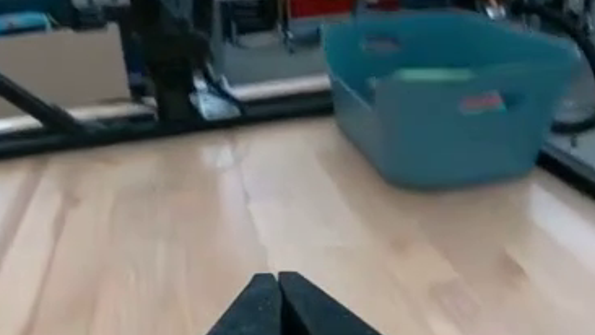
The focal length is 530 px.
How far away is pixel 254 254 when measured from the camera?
0.446 meters

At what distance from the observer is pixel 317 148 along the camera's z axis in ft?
2.105

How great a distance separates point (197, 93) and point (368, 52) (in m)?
0.242

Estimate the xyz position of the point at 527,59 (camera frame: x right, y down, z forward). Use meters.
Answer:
(0.229, -0.108, 0.577)

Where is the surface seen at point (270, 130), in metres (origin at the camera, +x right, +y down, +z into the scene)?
(-0.038, -0.047, 0.696)

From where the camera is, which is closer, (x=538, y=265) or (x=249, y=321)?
(x=249, y=321)

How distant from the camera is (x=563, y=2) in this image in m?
3.858

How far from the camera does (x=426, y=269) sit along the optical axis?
424 millimetres

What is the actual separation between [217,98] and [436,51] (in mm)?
297

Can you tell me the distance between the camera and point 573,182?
530 mm

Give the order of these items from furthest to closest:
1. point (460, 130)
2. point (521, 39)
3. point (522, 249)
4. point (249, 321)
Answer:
point (521, 39)
point (460, 130)
point (522, 249)
point (249, 321)

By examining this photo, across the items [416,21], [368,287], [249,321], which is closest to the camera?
[249,321]

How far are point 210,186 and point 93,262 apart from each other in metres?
0.163

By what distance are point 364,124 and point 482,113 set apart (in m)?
0.118

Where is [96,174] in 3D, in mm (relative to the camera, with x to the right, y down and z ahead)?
(-240, 8, 600)

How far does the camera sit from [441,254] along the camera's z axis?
442 mm

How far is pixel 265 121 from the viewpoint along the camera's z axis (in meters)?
0.723

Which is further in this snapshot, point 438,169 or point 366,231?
point 438,169

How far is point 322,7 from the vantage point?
3.816 m

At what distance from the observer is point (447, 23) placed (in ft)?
2.274

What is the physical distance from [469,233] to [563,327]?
0.388 feet

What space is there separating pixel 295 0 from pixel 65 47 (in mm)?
2001

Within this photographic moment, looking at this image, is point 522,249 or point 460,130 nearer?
point 522,249
